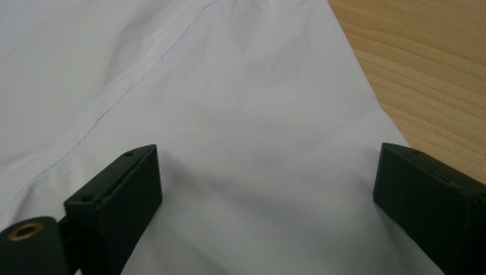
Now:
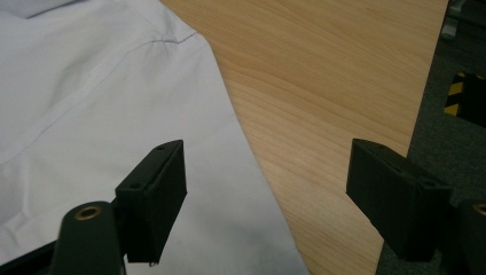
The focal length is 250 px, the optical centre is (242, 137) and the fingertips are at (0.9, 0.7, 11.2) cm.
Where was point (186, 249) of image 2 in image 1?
out of view
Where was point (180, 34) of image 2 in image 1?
out of view
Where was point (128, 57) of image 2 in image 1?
[207, 13]
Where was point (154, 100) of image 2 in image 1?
[249, 73]
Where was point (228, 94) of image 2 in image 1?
[360, 66]
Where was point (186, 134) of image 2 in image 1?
[305, 127]
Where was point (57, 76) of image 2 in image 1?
[112, 41]
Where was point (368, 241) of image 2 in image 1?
out of view
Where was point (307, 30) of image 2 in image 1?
out of view
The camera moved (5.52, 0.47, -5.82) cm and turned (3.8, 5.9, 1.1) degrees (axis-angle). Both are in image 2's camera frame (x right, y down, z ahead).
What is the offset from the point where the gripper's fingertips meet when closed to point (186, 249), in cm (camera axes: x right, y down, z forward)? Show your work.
Match in image 1: out of view, so can't triangulate
Estimated depth ≈ 13.4 cm
Right of the camera = (x − centre x) × depth ÷ focal length = (186 − 242) × 13.4 ÷ 250 = -3.0 cm
Down from the camera = (y − centre y) × depth ÷ focal length = (249 − 137) × 13.4 ÷ 250 = 6.0 cm
From the fingertips = (right, down, depth) − fingertips = (-3.0, 6.0, 13.4) − (0.9, 0.7, 11.2) = (-3.9, 5.3, 2.2) cm
If I closed now, would that point be between the fingertips? no
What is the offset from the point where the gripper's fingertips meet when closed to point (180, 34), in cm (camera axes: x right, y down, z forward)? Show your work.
Match in image 1: out of view, so can't triangulate
Estimated depth ≈ 21.9 cm
Right of the camera = (x − centre x) × depth ÷ focal length = (180 − 242) × 21.9 ÷ 250 = -5.4 cm
Down from the camera = (y − centre y) × depth ÷ focal length = (34 − 137) × 21.9 ÷ 250 = -9.0 cm
From the fingertips = (right, down, depth) − fingertips = (-5.4, -9.0, 21.9) − (0.9, 0.7, 11.2) = (-6.3, -9.7, 10.7) cm
If I closed now, would that point be between the fingertips? no
